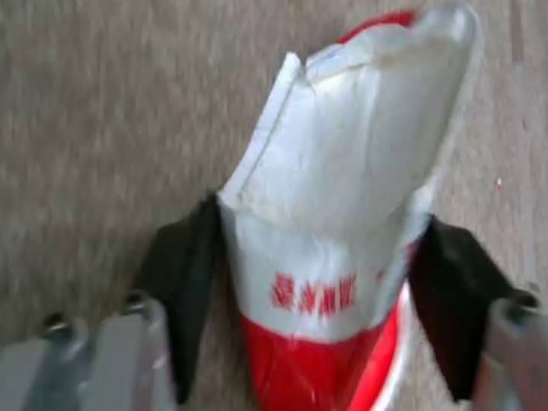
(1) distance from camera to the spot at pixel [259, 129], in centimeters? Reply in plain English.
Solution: The z-distance from the camera to the spot at pixel [259, 129] is 14.4 centimeters.
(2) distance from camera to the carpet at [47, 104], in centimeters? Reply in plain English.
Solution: The z-distance from the camera to the carpet at [47, 104] is 9.5 centimeters.
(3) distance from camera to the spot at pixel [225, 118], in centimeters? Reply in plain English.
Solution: The z-distance from the camera to the spot at pixel [225, 118] is 13.3 centimeters.
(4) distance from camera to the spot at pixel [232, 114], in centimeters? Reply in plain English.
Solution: The z-distance from the camera to the spot at pixel [232, 114] is 13.6 centimeters.
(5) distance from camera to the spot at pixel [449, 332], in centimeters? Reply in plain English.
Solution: The z-distance from the camera to the spot at pixel [449, 332] is 9.8 centimeters.
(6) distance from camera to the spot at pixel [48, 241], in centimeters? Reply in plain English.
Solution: The z-distance from the camera to the spot at pixel [48, 241] is 9.1 centimeters.
